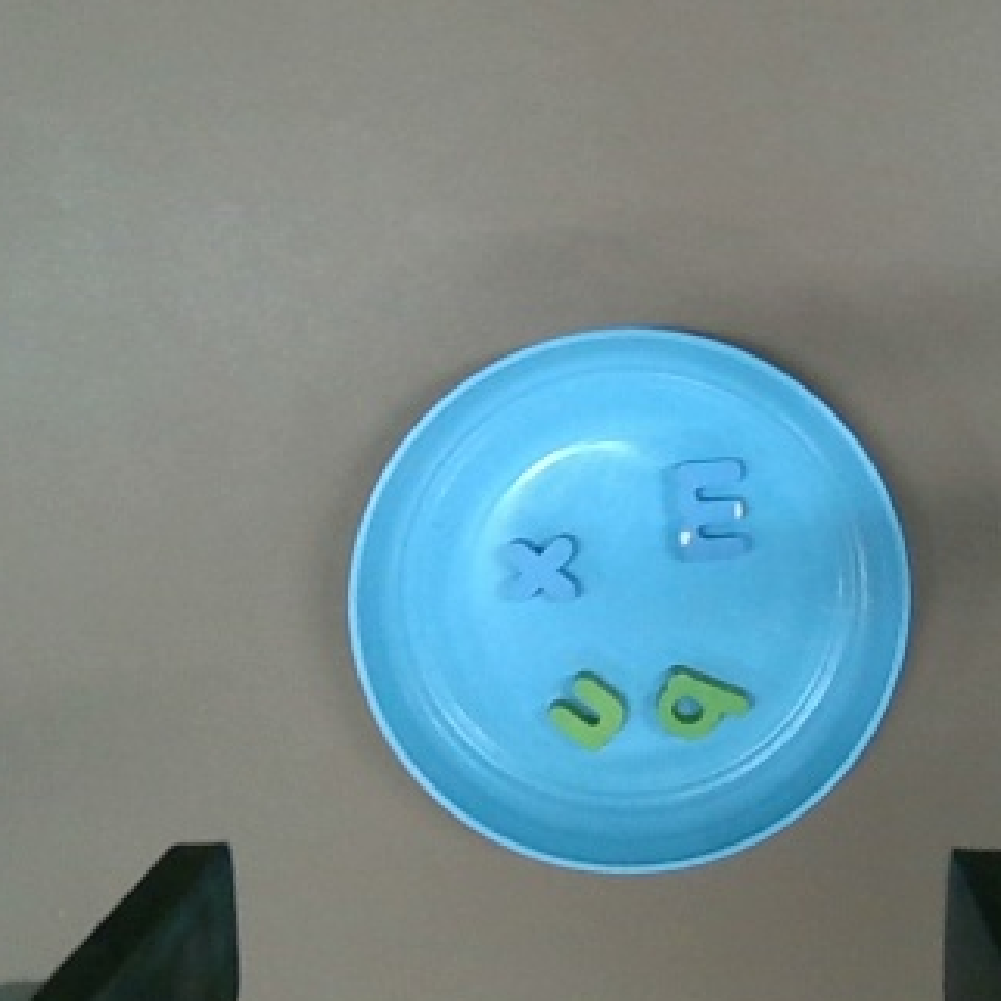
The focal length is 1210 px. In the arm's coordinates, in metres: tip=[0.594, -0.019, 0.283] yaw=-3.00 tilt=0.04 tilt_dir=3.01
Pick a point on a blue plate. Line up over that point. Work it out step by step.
Blue plate: pixel (632, 579)
Where the gripper would land: (607, 552)
Gap right in the picture ≈ 0.009 m
Gap up in the picture ≈ -0.010 m
Picture right, in the arm's axes = (cos(yaw), sin(yaw)) = (cos(-3.00), sin(-3.00)) = (-0.990, -0.141)
Picture up, in the arm's axes = (-sin(yaw), cos(yaw)) = (0.141, -0.990)
Move = gap right * picture right + gap up * picture up = 0.009 * (-0.990, -0.141) + (-0.010) * (0.141, -0.990) = (-0.010, 0.009) m
Goal = tip + move = (0.594, -0.019) + (-0.010, 0.009) = (0.584, -0.010) m
Distance to move = sqrt((-0.010)^2 + 0.009^2) = 0.013 m
Lined up already (within 0.02 m)? 0.013 < 0.02, so yes
